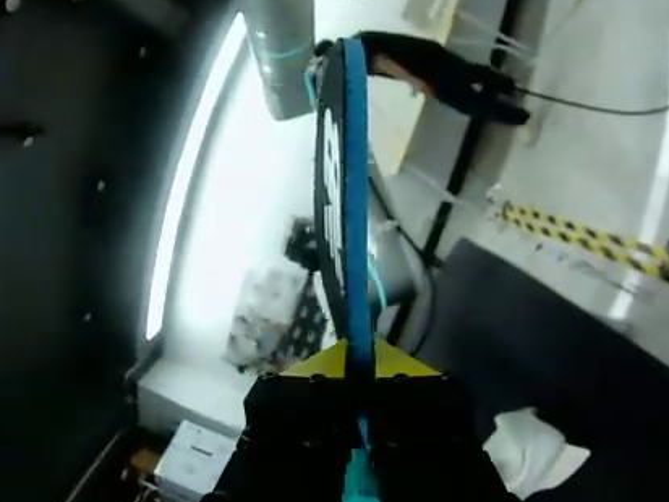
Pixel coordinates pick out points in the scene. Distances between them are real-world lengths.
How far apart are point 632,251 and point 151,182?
3.686 m

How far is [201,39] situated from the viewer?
260.5cm

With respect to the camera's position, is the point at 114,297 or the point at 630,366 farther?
the point at 114,297

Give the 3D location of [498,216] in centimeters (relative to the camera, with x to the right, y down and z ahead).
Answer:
(113.8, -22.4, 218.8)

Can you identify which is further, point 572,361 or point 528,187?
point 528,187

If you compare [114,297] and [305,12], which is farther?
[114,297]

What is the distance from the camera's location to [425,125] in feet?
9.619

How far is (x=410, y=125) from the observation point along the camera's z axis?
2440mm

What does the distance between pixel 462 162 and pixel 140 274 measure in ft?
11.273

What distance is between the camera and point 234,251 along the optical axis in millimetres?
3324

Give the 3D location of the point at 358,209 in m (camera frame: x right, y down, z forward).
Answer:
(0.007, -0.011, 0.093)

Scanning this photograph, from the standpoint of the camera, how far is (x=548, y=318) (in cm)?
42.4

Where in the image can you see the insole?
(345, 195)

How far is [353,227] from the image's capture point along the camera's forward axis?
9.5 cm

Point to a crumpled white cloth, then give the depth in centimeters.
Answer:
(535,449), 26.0 centimeters

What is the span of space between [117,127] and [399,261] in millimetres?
3090

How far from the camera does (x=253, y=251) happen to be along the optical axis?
329.8 centimetres

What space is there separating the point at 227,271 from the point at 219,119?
4.983 feet

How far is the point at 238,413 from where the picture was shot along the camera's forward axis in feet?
10.962
